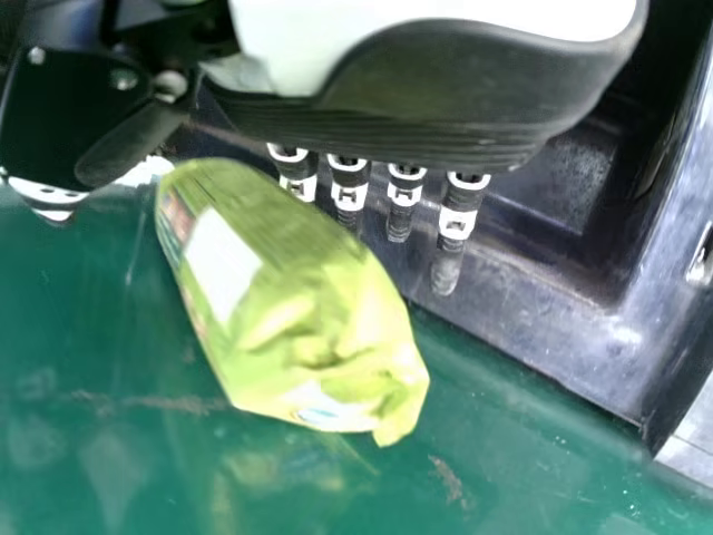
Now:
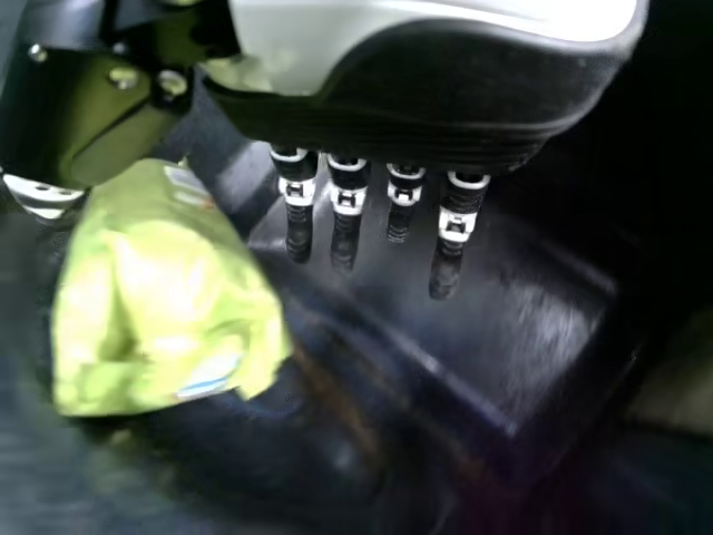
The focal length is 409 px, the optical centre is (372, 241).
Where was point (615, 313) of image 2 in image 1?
[623, 147]
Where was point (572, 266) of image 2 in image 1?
[589, 123]
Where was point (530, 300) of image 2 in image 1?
[569, 150]
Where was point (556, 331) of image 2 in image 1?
[590, 166]
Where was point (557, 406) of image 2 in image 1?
[602, 211]
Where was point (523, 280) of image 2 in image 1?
[561, 138]
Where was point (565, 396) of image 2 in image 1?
[605, 204]
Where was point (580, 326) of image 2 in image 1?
[604, 159]
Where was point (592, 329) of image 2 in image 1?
[611, 160]
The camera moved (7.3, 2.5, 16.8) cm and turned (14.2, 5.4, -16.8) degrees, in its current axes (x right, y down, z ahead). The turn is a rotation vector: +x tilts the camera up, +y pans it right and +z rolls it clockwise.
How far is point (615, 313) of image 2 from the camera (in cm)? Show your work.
Same point in image 1: (623, 147)
Lens distortion: too large to triangulate
Estimated depth: about 25.5 cm
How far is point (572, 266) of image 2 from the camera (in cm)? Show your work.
Same point in image 1: (589, 123)
Lens distortion: too large to triangulate
Estimated depth: about 28.4 cm
